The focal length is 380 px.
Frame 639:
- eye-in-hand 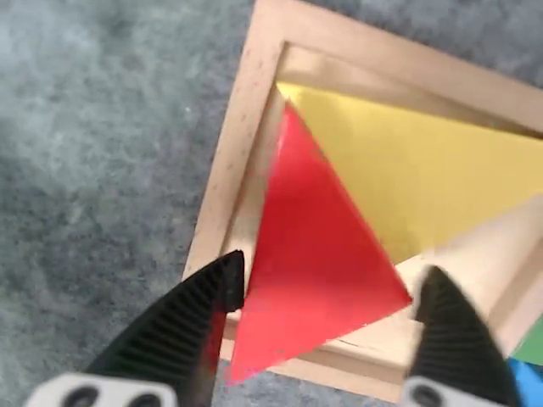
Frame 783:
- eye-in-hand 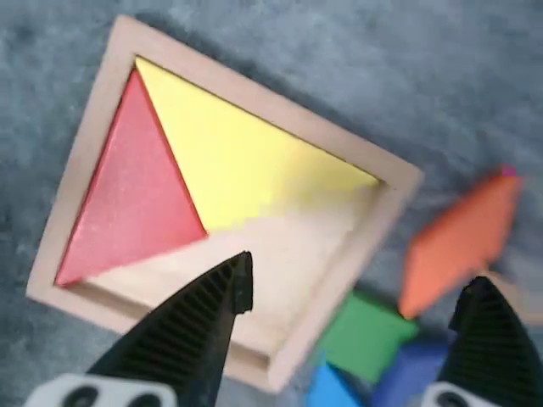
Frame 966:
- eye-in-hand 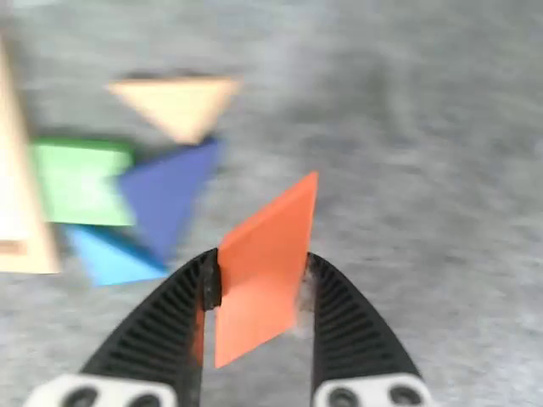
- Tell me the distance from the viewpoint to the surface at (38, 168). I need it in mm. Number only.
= 160
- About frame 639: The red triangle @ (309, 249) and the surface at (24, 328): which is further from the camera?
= surface at (24, 328)
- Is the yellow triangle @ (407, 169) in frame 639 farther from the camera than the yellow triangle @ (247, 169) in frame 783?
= No
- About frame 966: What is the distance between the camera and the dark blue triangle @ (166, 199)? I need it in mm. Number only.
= 160
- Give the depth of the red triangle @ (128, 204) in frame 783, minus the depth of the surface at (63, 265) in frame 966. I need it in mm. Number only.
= -33
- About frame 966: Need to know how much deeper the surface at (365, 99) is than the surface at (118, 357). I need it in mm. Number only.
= 68
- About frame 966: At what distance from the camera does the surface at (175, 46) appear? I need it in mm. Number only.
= 144
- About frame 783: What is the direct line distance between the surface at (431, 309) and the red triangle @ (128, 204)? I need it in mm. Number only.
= 140
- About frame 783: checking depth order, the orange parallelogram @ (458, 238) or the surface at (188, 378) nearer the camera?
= surface at (188, 378)
